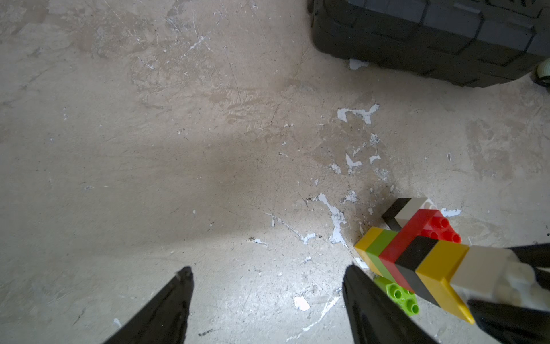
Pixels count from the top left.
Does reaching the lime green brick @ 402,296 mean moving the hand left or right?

right

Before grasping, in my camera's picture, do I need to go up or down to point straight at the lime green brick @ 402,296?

down

